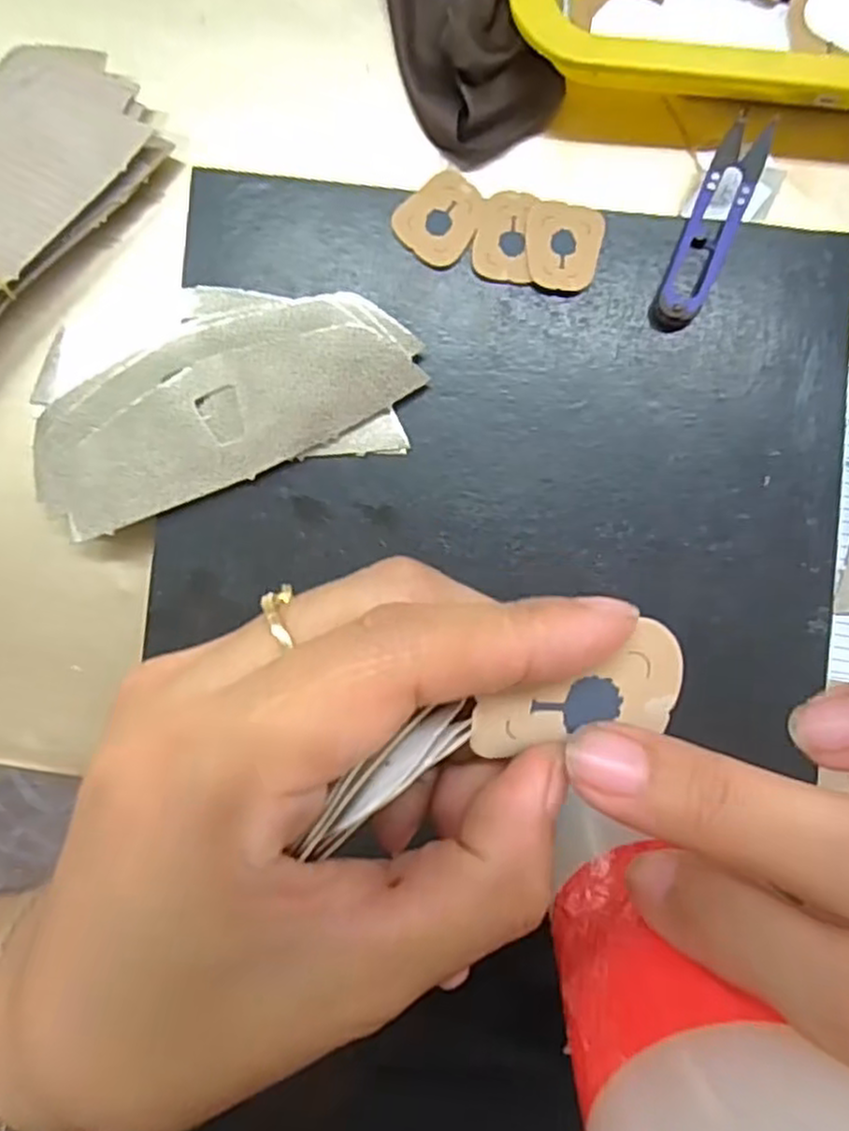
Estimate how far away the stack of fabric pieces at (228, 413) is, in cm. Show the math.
Endpoints: (32, 455), (422, 345)
Real size ≈ 17.5 cm
Size in the image = √((422 − 32)² + (455 − 345)²) = 405 px
Focal length ≈ 730 px
Depth = focal length × real size / size in the image = 730 × 17.5 / 405 = 31.5 cm
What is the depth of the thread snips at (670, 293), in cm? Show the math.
Endpoints: (744, 123), (656, 329)
Real size ≈ 9.8 cm
Size in the image = √((744 − 656)² + (329 − 123)²) = 224 px
Depth = focal length × real size / size in the image = 730 × 9.8 / 224 = 31.9 cm
